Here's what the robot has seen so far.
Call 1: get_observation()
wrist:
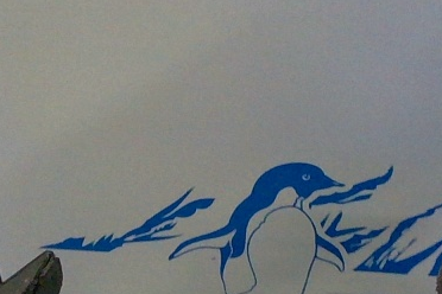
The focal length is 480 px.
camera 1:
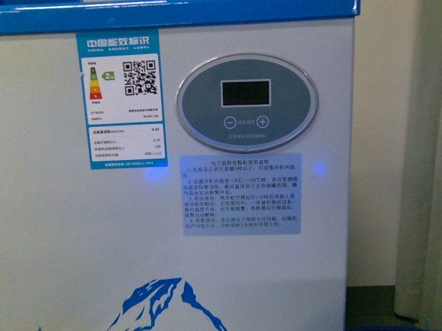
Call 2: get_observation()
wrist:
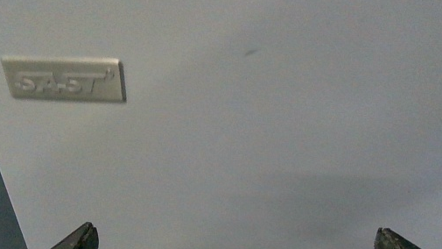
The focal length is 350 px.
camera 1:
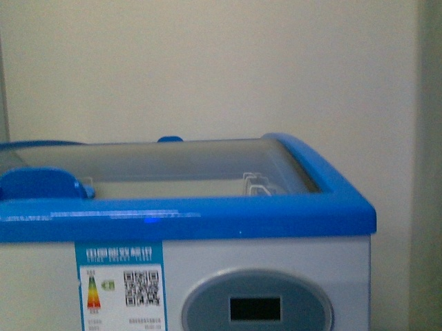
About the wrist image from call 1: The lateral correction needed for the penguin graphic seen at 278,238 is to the right.
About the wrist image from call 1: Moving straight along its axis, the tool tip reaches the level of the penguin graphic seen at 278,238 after 120 millimetres.
